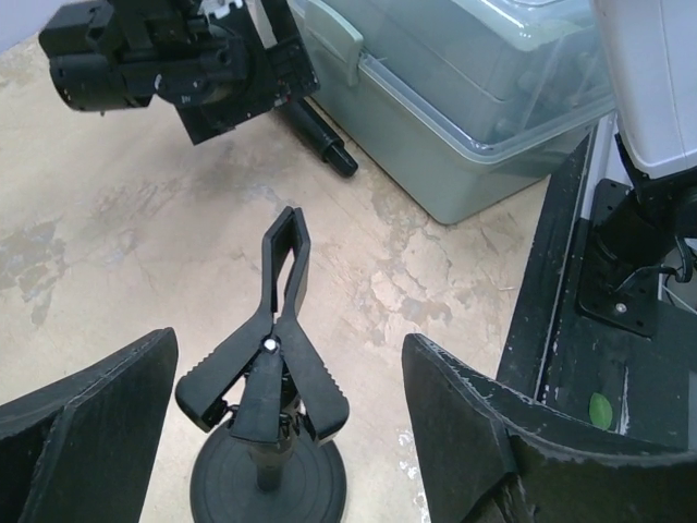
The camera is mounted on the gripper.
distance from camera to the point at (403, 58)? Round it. 44cm
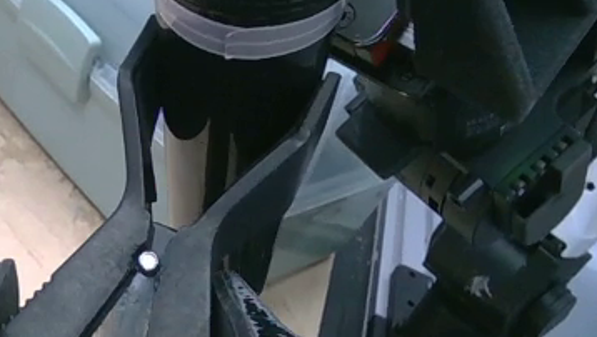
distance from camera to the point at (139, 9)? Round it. 48cm
